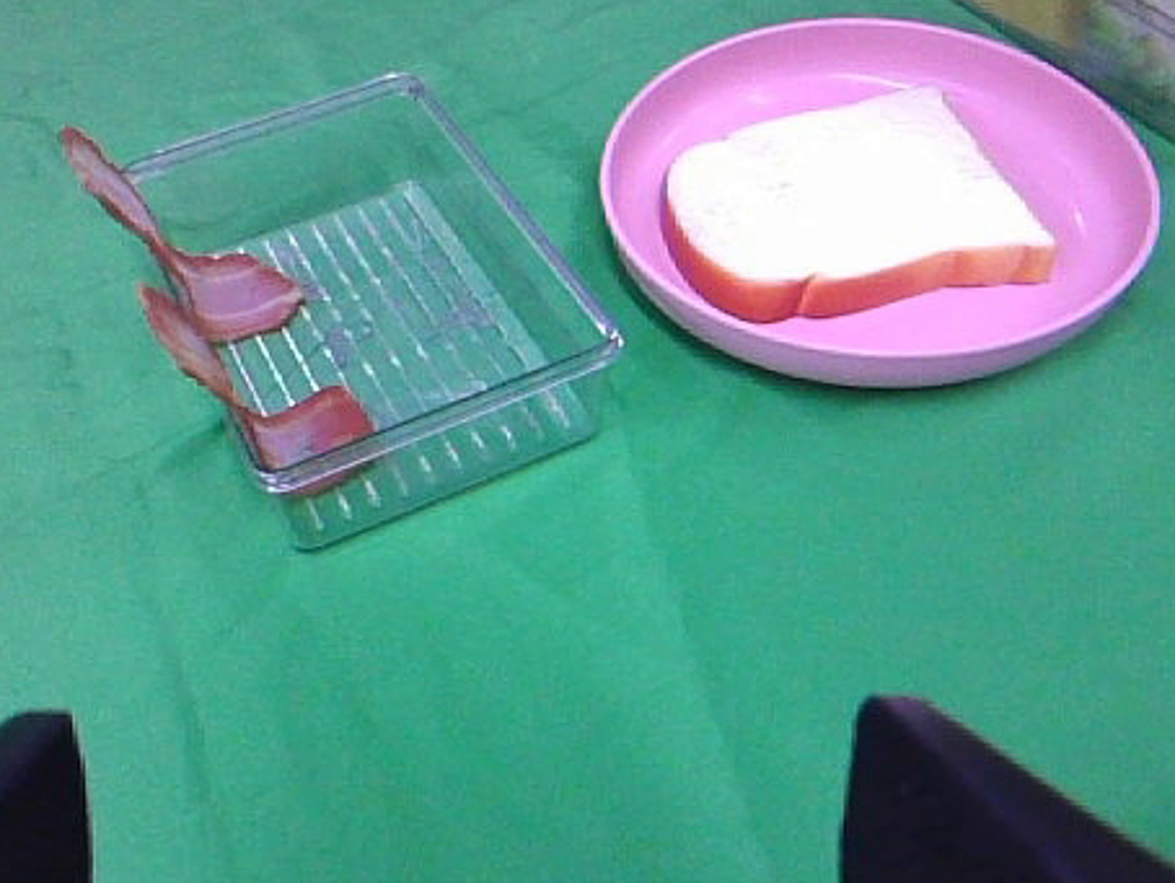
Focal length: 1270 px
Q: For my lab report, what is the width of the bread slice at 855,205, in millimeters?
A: ~133 mm
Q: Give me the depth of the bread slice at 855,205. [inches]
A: ~19.7 in
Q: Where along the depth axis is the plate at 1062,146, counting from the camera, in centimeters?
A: ~52.7 cm
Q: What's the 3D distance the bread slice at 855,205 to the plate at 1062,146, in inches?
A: ~4.0 in
